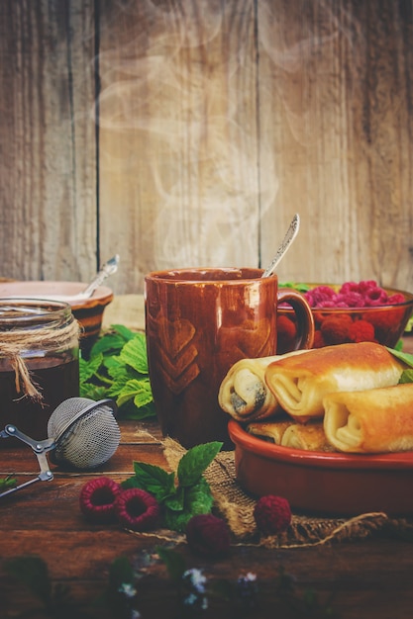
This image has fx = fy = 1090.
Prompt: So how far away from us is the rolled pancake at (x=330, y=376) in this picture?
Response: About 57.2 cm.

Prompt: So how far away from us is the tea strainer ball at (x=83, y=432) in this picture?
Response: About 61.2 cm.

Prompt: So how far away from us is the metal spoon in mug at (x=284, y=245) in this picture?
Response: About 68.7 cm.

Prompt: So how far away from us is the brown ceramic mug at (x=210, y=341) in this picture?
Response: About 65.0 cm.

Prompt: So how far away from us is the raspberry at (x=99, y=499) in this picture?
Response: About 55.9 cm.

Prompt: So how far away from us is the mint sprig at (x=178, y=486) in this picture?
Response: About 56.5 cm.

Prompt: Jaw opening for the rolled pancake at (x=330, y=376)?
Response: About 3.7 cm.

